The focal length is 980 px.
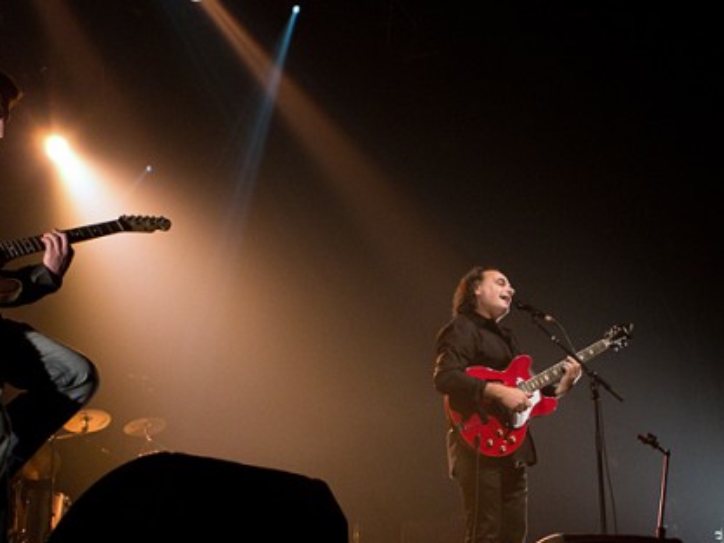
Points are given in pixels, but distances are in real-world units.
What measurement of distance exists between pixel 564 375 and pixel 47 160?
19.5 ft

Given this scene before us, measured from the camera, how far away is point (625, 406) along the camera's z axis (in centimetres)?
1009

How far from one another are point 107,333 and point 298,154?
2.83 metres

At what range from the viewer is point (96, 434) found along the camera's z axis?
9.59 m

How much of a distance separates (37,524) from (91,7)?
469 cm

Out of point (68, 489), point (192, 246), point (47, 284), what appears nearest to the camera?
point (47, 284)

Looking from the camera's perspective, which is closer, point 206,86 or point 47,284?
point 47,284

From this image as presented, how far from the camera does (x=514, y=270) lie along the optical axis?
10519mm

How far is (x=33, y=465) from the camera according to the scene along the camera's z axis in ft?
25.9

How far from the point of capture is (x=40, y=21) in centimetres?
906

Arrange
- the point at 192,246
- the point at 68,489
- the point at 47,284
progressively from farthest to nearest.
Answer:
1. the point at 192,246
2. the point at 68,489
3. the point at 47,284

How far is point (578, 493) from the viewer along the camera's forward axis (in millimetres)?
9966

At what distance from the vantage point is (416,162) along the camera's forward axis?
10.8 metres

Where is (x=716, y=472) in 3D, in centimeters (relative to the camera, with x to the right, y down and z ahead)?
(356, 202, 974)

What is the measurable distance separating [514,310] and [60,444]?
4797 mm

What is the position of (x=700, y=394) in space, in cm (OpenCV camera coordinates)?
(351, 127, 1011)

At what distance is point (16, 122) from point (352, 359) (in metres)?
4.19

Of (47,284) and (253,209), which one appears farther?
(253,209)

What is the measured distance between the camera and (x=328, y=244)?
10895mm

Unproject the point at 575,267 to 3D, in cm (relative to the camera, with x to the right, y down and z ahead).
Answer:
(227, -5, 1044)

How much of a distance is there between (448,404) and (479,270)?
1.03 m

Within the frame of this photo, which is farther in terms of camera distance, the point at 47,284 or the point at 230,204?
the point at 230,204

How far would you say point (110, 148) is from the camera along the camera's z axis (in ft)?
33.4
